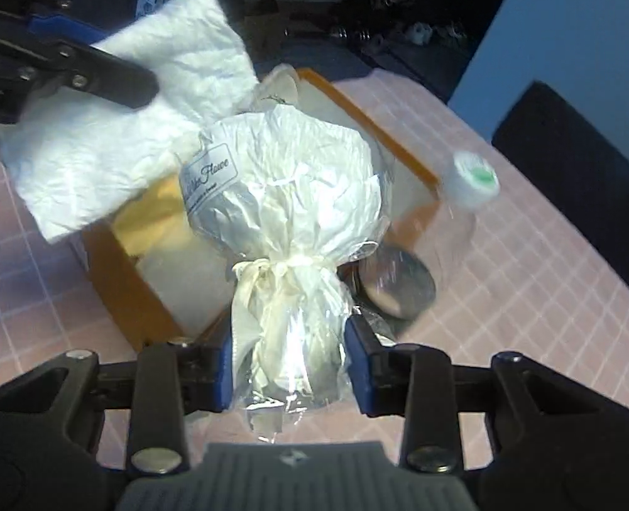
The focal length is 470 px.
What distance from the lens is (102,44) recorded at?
164mm

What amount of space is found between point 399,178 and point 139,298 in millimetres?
283

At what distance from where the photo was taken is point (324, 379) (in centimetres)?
13.1

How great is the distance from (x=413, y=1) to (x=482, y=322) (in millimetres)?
2784

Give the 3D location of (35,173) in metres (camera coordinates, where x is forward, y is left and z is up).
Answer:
(0.167, 0.114, 0.031)

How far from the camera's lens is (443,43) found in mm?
3106

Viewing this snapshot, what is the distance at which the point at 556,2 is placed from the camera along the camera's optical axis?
156.3 cm

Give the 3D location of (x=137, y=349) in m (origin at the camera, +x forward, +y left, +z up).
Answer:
(0.341, 0.135, -0.074)

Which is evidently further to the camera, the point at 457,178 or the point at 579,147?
the point at 579,147

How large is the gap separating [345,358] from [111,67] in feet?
0.431

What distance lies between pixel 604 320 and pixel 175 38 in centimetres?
64.3

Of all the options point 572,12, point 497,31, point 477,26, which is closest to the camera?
point 572,12

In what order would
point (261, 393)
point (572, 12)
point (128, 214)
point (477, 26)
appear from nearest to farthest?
point (261, 393)
point (128, 214)
point (572, 12)
point (477, 26)

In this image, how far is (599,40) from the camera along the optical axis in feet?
4.917

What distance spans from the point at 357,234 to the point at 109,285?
246mm

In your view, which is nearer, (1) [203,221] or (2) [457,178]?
(1) [203,221]

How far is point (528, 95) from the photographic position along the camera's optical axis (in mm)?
737

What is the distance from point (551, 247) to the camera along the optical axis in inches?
25.01

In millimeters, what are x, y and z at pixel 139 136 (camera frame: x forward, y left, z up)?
(179, 71, 48)

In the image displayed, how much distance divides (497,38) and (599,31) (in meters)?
0.498

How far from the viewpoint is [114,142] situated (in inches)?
6.92

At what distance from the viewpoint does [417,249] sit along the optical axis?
28.6 centimetres

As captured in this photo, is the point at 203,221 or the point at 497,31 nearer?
the point at 203,221
